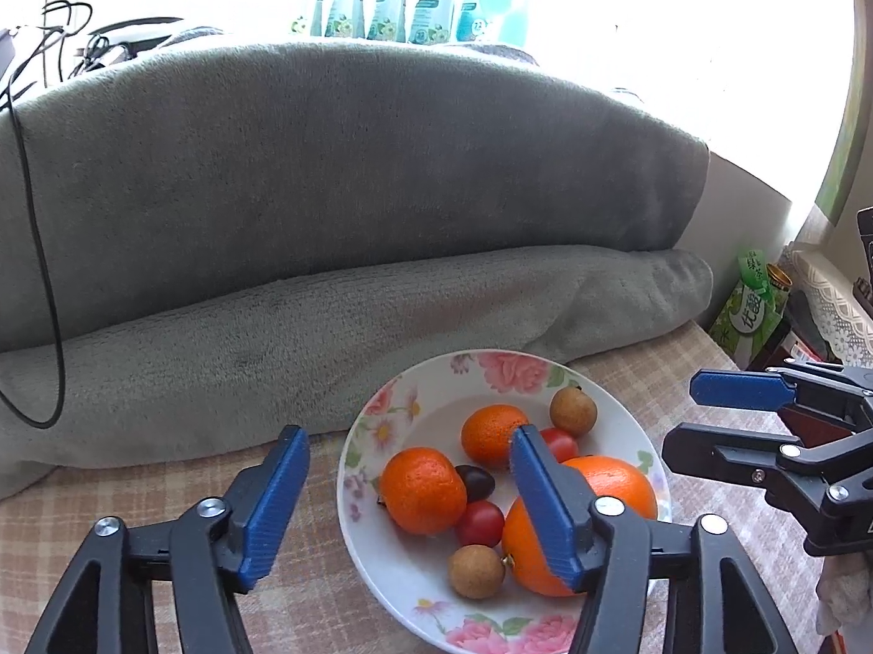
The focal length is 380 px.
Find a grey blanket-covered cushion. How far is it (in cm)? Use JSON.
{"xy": [211, 377], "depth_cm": 16.8}
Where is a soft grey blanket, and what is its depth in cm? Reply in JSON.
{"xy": [246, 214], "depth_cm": 17.0}
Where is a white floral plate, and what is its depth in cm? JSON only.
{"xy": [422, 408], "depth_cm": 20.9}
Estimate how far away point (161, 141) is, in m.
0.128
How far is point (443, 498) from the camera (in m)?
0.153
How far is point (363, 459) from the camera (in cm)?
17.6
